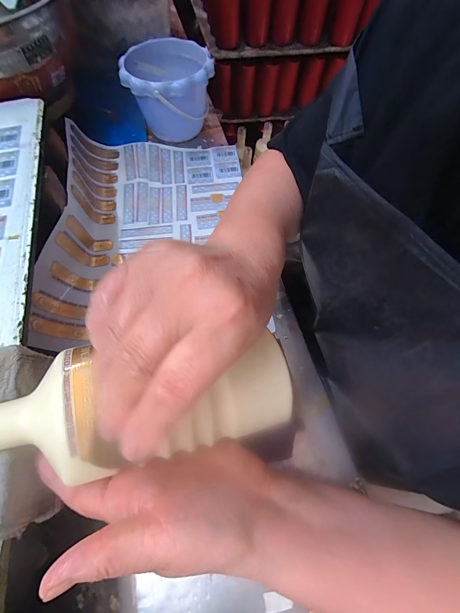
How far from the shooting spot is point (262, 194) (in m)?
0.245

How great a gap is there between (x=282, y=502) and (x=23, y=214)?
1.164 ft

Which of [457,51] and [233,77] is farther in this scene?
[233,77]

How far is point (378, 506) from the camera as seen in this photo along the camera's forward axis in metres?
0.209

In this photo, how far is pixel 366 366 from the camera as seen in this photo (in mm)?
240

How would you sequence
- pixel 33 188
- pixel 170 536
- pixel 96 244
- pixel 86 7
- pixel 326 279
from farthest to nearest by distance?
pixel 86 7 > pixel 96 244 > pixel 33 188 > pixel 326 279 > pixel 170 536

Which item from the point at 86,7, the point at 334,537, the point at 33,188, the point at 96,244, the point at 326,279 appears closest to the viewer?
the point at 334,537

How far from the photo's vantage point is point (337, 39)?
0.942m

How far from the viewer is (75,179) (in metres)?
0.407

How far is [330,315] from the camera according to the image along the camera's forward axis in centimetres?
27.0

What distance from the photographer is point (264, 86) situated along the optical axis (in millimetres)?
1053

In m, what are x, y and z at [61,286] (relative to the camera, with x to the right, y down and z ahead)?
(-0.221, -0.026, 0.359)

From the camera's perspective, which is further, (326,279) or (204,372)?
(326,279)

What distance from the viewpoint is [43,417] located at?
181 mm

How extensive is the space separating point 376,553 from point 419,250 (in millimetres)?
196

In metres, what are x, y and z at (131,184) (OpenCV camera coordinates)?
(-0.172, -0.211, 0.474)

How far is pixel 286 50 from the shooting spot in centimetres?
94.7

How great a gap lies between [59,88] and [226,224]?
1.417 feet

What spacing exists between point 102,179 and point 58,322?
0.907 ft

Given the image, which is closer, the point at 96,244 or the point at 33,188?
the point at 33,188

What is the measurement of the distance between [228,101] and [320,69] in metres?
0.363

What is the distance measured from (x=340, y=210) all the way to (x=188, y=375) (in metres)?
0.181

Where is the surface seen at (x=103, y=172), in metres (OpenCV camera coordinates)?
(-0.223, -0.236, 0.481)
